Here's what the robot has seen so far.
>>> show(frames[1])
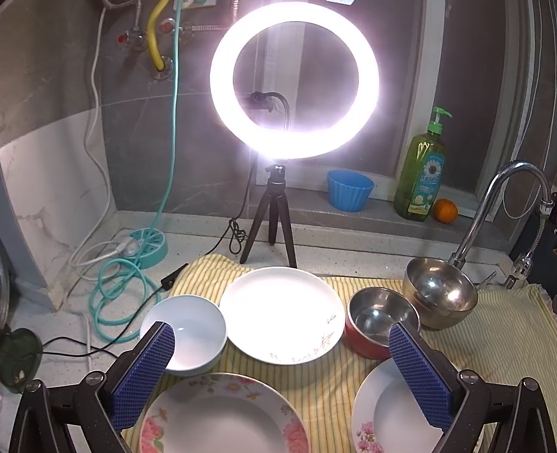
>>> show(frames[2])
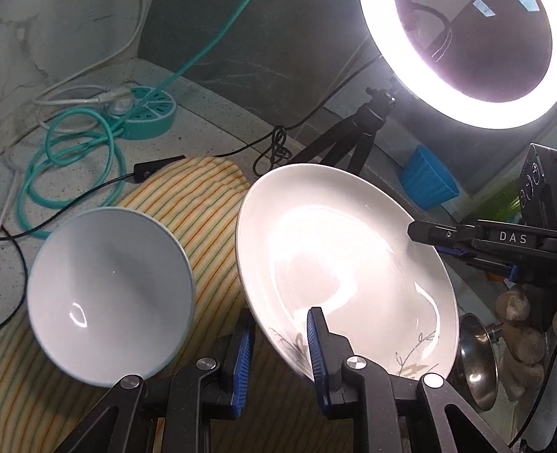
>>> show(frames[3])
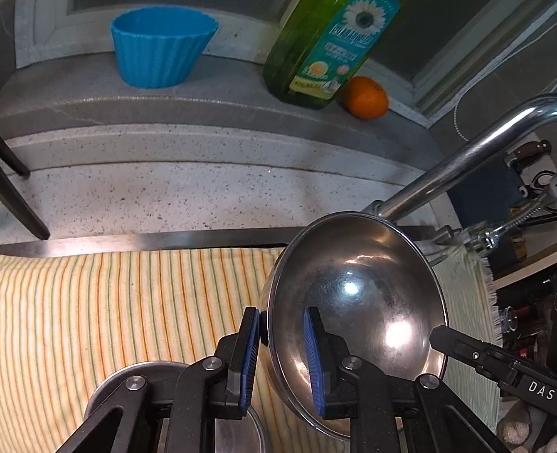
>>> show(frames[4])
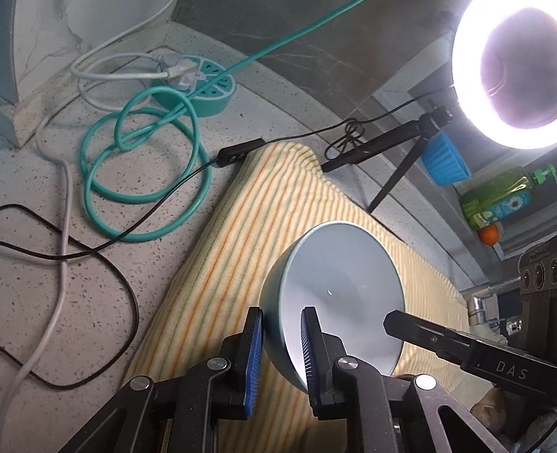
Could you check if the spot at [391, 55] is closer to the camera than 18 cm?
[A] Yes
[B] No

[B]

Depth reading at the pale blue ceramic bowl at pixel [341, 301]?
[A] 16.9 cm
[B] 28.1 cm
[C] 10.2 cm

[A]

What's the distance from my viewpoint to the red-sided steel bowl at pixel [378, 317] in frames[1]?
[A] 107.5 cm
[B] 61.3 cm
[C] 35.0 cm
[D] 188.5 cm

[C]

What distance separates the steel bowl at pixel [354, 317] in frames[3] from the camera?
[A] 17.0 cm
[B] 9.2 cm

[A]

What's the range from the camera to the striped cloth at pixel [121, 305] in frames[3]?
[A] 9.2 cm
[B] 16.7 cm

[B]

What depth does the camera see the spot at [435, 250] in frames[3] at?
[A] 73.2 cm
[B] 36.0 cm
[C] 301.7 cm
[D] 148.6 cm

[B]

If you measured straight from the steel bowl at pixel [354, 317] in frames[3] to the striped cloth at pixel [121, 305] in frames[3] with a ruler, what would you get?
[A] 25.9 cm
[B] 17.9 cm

[B]

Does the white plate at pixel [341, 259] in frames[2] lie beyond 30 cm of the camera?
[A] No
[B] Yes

[A]

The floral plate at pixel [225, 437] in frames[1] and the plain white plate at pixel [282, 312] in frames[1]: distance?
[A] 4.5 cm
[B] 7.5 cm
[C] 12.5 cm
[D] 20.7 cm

[D]

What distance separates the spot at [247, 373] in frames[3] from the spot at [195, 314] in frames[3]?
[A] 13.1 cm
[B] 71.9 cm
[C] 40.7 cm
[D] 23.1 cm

[A]

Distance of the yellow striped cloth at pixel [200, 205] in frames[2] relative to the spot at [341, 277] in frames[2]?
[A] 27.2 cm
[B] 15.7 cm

[B]

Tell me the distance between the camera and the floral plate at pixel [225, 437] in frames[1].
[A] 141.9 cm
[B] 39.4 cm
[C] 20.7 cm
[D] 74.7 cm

[C]

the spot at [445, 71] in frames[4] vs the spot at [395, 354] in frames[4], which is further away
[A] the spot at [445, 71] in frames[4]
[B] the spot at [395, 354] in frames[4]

[A]

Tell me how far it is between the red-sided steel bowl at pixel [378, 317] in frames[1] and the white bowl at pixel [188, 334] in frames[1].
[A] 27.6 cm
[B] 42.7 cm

[A]

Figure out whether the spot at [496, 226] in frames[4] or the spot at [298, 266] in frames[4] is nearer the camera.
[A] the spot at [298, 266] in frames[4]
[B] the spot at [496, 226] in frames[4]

[A]

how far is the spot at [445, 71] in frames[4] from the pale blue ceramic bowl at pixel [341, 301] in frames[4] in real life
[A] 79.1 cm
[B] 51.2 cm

[B]

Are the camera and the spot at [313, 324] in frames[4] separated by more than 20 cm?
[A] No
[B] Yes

[A]

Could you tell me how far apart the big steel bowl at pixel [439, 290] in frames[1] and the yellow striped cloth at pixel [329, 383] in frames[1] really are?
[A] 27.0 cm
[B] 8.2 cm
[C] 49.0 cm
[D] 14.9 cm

[A]

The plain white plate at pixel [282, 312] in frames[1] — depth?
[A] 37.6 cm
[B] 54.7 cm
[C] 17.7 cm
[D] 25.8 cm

[A]

